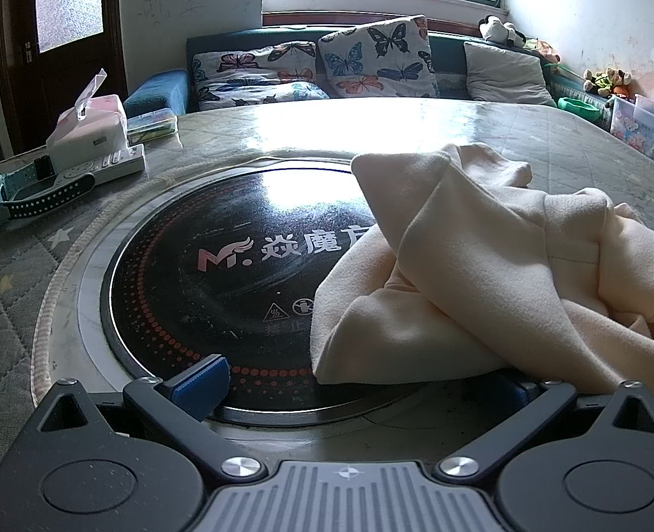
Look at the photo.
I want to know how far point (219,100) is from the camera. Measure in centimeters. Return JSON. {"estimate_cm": 148.1}
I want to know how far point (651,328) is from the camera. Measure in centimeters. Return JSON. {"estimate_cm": 11.9}
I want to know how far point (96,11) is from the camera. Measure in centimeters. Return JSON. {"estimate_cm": 157.8}
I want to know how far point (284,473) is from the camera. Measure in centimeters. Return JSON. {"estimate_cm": 6.0}
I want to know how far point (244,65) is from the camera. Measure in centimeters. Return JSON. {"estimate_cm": 161.3}
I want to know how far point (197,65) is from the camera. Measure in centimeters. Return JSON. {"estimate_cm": 158.0}
